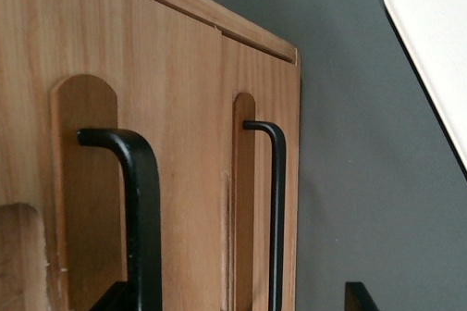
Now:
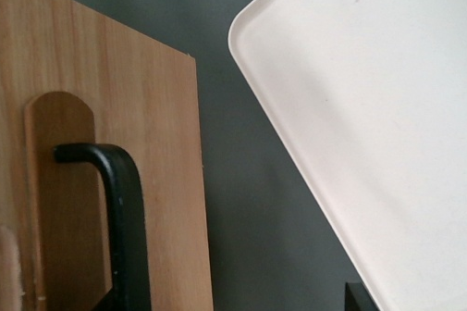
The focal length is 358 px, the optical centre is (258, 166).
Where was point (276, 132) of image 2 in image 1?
[429, 102]
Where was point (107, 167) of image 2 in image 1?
moved
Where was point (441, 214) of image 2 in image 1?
out of view
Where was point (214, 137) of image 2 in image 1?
[344, 100]
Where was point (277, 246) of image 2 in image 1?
[410, 230]
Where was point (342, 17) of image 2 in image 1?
out of view
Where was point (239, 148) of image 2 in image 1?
[377, 116]
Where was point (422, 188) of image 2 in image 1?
out of view
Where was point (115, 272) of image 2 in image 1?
on the gripper
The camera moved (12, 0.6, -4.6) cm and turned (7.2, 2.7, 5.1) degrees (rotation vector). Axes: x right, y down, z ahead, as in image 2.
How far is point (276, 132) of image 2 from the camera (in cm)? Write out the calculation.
Match in image 1: (429, 102)
Lens distortion: small
Without the rotation = (429, 102) rotated by (-7.2, -2.7, -5.1) degrees = (402, 135)
Parallax in x = 402 - 276 = 126 px
Pixels from centre = 402 - 258 = 144 px
Depth = (focal length · move right - pixels from centre · move ahead) / parallax = (358 · 12 - 144 · (-4.6)) / 126 = (4296 - (-662.4)) / 126 = 4958.4 / 126 = 39.4 cm
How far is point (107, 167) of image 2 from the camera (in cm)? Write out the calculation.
Match in image 1: it moved, so can't triangulate
Depth ≈ 12.6 cm
